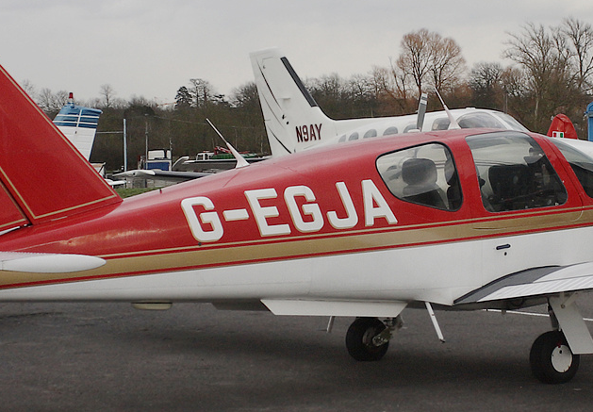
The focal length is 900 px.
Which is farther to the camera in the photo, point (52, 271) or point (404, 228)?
point (404, 228)

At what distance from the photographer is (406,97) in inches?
2478

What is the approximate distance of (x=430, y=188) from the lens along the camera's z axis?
6.59 m

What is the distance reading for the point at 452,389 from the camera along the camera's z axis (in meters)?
6.66

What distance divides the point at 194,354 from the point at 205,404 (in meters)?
1.80

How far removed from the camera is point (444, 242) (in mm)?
6508

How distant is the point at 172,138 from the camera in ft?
219

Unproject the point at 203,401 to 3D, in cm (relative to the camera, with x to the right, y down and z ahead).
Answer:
(-68, 141, 650)

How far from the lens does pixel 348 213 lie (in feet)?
20.7

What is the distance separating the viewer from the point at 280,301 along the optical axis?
20.3ft

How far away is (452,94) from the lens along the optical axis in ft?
210

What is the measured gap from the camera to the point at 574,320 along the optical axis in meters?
6.62

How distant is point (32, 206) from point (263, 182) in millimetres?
1542

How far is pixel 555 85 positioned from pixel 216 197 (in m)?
61.5

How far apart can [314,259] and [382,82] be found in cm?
5815

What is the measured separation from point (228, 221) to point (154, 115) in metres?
61.2

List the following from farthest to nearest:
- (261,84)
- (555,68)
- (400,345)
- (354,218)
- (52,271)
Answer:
(555,68) → (261,84) → (400,345) → (354,218) → (52,271)

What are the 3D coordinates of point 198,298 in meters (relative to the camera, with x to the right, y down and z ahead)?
(-0.64, 0.61, 5.90)

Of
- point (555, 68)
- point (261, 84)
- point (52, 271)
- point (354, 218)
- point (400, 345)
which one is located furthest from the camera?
point (555, 68)

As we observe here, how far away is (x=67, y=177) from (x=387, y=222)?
7.33 ft

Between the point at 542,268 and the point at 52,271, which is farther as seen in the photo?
the point at 542,268

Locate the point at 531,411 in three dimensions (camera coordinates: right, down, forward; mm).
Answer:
(1573, 1377, 5998)

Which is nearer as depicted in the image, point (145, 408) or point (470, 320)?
point (145, 408)
